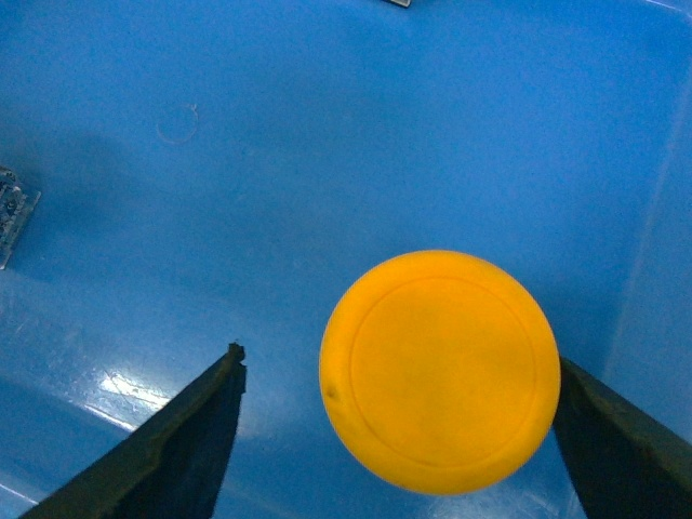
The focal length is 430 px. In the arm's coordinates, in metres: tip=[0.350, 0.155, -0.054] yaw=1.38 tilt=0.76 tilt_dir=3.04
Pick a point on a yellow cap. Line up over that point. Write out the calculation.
Yellow cap: at (440, 371)
Going straight down, the gripper lands at: (391, 367)
Error right in the picture: about 0.008 m
Error up in the picture: about 0.000 m
Picture right, in the arm's axes = (cos(yaw), sin(yaw)) = (cos(1.38), sin(1.38)) = (0.190, 0.982)
Picture up, in the arm's axes = (-sin(yaw), cos(yaw)) = (-0.982, 0.190)
Move = error right * picture right + error up * picture up = 0.008 * (0.190, 0.982) + 0.000 * (-0.982, 0.190) = (0.002, 0.008) m
Target = tip + move = (0.350, 0.155) + (0.002, 0.008) = (0.352, 0.163) m
Length of the move = sqrt(0.002^2 + 0.008^2) = 0.008 m
Lined up before moving (within 0.02 m)? 0.008 < 0.02, so yes
